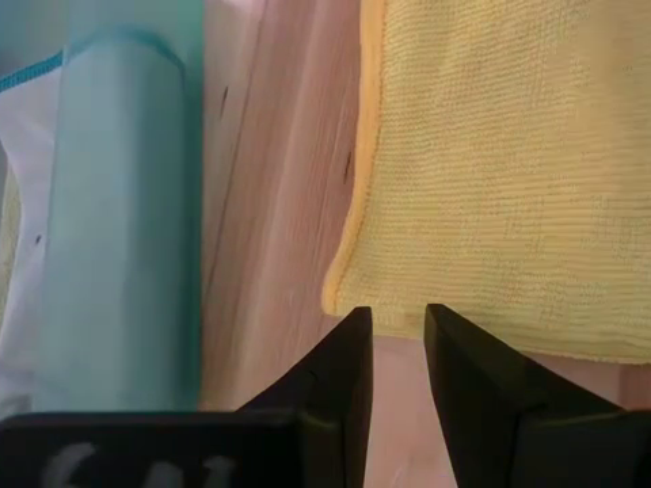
Please compute the straight-line distance between the spot at 491,46 and the spot at 190,294. Report lengths in cm. around 15.4 centimeters
Tell me how far into the scene the spot at 461,298 sits, measured from the camera. Report lengths in cm. around 11.9 centimeters
What's the distance from my viewpoint to the spot at 190,294? Report lengths in cm. around 20.0 centimeters
Find which of the spot at 179,395 and the spot at 491,46 lies farther from the camera. the spot at 179,395
Distance of the spot at 570,155 from the lens? Report lengths in cm. around 11.0 centimeters
Which of these two is further from the camera: the spot at 520,236, the spot at 328,96? the spot at 328,96
Compute the norm of the vector from the spot at 328,96 to the spot at 461,298. Report lengths in cm. around 10.2 centimeters
